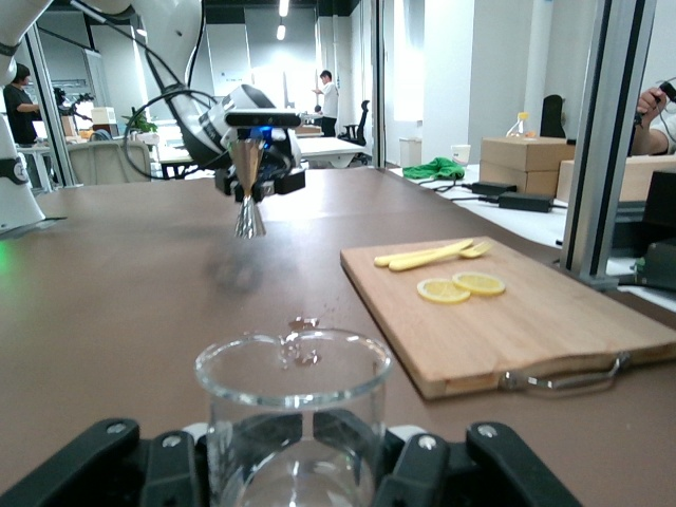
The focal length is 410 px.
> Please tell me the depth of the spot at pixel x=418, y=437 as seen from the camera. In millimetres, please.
116 millimetres.
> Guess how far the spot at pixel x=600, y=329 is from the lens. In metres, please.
Approximately 0.362 metres.
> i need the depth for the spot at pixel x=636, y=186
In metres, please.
I'd say 0.828 metres.
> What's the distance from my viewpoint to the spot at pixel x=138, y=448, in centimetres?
The depth is 11.6 centimetres.
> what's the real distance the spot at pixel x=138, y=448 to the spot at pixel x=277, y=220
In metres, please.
The distance is about 0.765 metres.
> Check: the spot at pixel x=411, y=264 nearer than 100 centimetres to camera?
Yes
